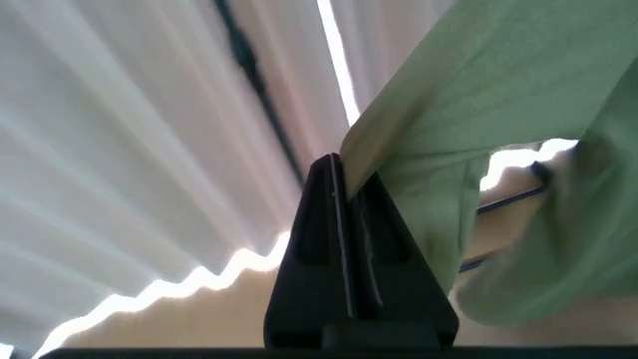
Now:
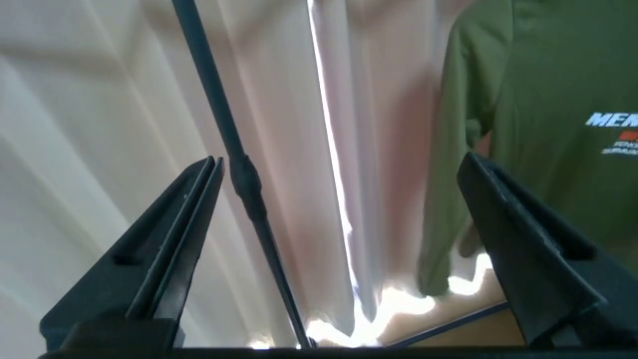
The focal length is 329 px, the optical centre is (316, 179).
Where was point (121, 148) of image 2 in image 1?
[143, 43]
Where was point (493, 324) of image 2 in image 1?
[509, 214]
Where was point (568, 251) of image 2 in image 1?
on the gripper
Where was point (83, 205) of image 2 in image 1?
[122, 101]
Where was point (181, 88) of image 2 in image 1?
out of view
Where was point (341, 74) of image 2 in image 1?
out of view
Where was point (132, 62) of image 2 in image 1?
out of view
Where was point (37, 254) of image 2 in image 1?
[95, 147]
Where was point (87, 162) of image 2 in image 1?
[117, 57]
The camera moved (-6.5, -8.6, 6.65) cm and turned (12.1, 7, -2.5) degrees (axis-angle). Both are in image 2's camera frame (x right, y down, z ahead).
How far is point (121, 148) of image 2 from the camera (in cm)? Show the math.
Same point in image 1: (143, 43)
Lens distortion: small
Without the rotation = (143, 43) rotated by (-12.1, -7, 2.5) degrees = (107, 104)
Parallax in y = 104 - 148 = -44 px
Pixels from centre = 104 - 179 = -75 px
Depth = (focal length * move down - pixels from centre * move ahead) / parallax = (329 * (-8.6) - (-75) * 6.65) / (-44) = (-2829.4 - (-498.75)) / (-44) = -2330.65 / (-44) = 53.0 cm
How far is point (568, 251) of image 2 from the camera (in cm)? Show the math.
Same point in image 1: it moves with the camera, so can't triangulate
Depth: about 10.7 cm
